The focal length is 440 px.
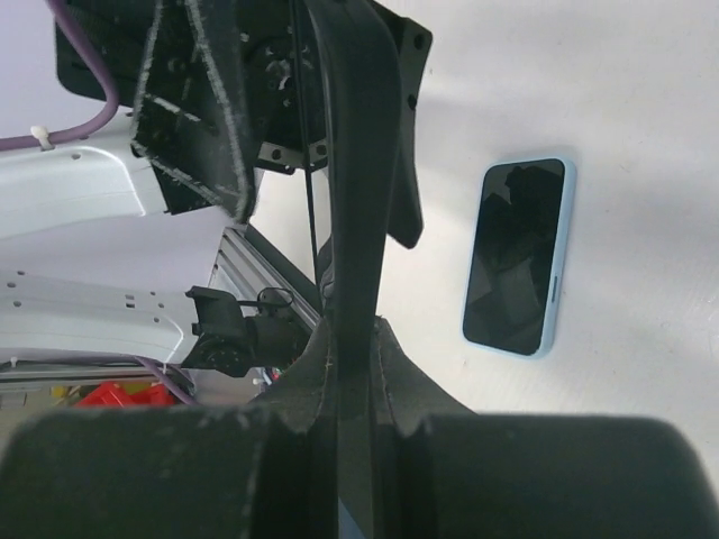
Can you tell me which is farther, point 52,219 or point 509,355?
point 509,355

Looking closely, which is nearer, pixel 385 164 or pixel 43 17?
pixel 385 164

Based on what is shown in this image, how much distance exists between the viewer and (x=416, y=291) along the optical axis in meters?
0.420

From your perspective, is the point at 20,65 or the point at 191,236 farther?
the point at 191,236

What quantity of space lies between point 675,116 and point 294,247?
44.3cm

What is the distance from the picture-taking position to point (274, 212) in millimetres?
660

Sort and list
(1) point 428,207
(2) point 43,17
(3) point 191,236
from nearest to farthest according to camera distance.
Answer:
1. (1) point 428,207
2. (2) point 43,17
3. (3) point 191,236

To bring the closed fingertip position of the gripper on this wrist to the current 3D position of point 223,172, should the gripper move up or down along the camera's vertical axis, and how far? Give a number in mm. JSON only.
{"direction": "up", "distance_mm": 56}

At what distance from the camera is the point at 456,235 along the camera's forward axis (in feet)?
1.280

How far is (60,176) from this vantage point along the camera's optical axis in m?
0.276

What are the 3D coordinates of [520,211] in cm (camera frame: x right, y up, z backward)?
(12.2, 4.9, -33.4)

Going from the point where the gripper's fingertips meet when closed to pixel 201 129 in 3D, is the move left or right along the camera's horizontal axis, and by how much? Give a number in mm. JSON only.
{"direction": "left", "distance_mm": 65}

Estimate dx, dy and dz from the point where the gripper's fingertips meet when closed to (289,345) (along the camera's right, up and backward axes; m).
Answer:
(-0.086, -0.068, -0.387)

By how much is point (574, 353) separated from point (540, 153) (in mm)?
153

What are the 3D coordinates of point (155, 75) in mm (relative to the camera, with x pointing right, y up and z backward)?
(-85, 83, -180)

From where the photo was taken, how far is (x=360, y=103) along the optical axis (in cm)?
8.7

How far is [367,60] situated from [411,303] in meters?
0.348

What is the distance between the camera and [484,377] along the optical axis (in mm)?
353

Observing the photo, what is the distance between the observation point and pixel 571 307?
1.011 ft

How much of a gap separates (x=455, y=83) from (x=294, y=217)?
28.7cm

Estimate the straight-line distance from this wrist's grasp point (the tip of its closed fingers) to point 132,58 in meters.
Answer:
0.208

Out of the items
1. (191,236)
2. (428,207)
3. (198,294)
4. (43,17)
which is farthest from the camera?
(191,236)

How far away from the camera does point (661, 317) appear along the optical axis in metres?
0.265

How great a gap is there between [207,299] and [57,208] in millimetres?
208

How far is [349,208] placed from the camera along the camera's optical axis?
104 mm

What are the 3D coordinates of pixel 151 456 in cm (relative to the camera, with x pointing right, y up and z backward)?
(-1.5, -1.3, -3.2)

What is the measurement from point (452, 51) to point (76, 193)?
347mm
